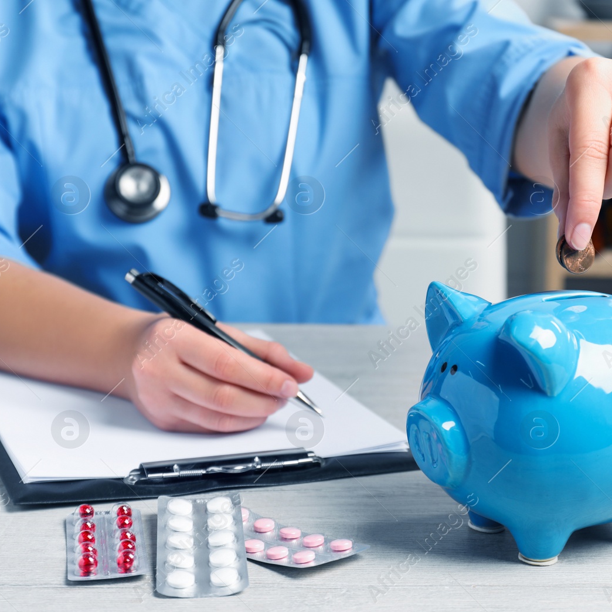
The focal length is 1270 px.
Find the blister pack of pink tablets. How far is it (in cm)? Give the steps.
Pixel: (291, 543)
Edge pixels: (244, 534), (369, 547)
Apparent size = √((369 - 244)² + (547 - 534)²) = 126 px
Physical size ≈ 6.1 cm
Distance from the camera = focal length × physical size / apparent size = 1270 × 6.1 / 126 = 61.5 cm
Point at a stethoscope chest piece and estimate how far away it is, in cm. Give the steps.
Pixel: (136, 192)
Edge pixels: (104, 191), (172, 194)
Apparent size = √((172 - 104)² + (194 - 191)²) = 68 px
Physical size ≈ 5.4 cm
Distance from the camera = focal length × physical size / apparent size = 1270 × 5.4 / 68 = 100.9 cm
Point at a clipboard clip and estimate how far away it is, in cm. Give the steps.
Pixel: (223, 464)
Edge pixels: (123, 479), (320, 456)
Apparent size = √((320 - 123)² + (479 - 456)²) = 198 px
Physical size ≈ 10.9 cm
Distance from the camera = focal length × physical size / apparent size = 1270 × 10.9 / 198 = 69.9 cm
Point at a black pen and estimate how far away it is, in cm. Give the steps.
Pixel: (190, 312)
Edge pixels: (130, 269), (319, 410)
Apparent size = √((319 - 130)² + (410 - 269)²) = 236 px
Physical size ≈ 14.4 cm
Distance from the camera = focal length × physical size / apparent size = 1270 × 14.4 / 236 = 77.5 cm
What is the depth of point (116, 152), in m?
1.03
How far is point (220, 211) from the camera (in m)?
1.04
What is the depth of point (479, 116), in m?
0.99
